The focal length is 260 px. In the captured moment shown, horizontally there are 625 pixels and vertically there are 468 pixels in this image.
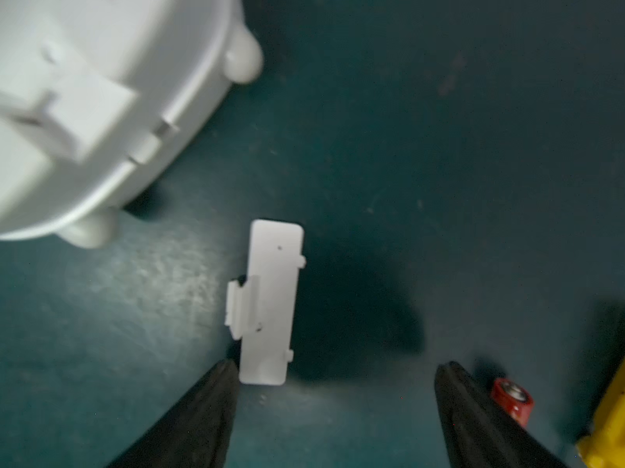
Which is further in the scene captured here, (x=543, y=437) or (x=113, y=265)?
(x=543, y=437)

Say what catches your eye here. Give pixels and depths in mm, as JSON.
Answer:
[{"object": "battery", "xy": [514, 400], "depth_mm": 100}, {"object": "desk", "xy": [436, 162], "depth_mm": 90}]

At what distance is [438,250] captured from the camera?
0.319 ft

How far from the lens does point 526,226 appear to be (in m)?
0.097

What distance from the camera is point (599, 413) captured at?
0.113 m

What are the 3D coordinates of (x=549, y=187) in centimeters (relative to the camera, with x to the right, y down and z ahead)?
(9.1, -1.7, 9.5)

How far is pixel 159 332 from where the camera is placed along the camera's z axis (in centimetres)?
9.8

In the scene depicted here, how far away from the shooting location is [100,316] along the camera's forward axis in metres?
0.095

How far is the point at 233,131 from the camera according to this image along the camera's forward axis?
0.084 meters

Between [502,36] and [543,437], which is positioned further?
[543,437]

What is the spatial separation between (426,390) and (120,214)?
0.132 meters

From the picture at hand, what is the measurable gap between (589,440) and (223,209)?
18.4 centimetres

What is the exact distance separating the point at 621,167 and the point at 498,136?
0.056 m

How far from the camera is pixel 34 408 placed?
101mm

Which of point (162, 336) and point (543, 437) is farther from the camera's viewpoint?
point (543, 437)

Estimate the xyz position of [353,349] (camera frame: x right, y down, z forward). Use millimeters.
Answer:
(17, 43, 104)

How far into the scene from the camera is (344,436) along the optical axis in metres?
0.113

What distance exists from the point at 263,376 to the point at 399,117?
101 millimetres
